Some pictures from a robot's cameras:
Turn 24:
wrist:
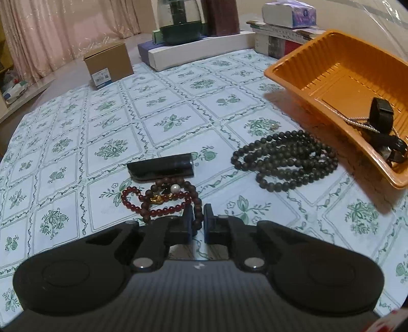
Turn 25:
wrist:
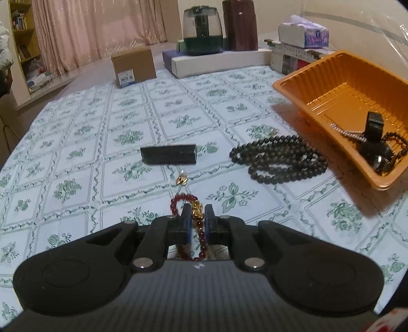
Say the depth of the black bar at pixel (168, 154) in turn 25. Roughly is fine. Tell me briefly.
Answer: About 9 inches from the camera.
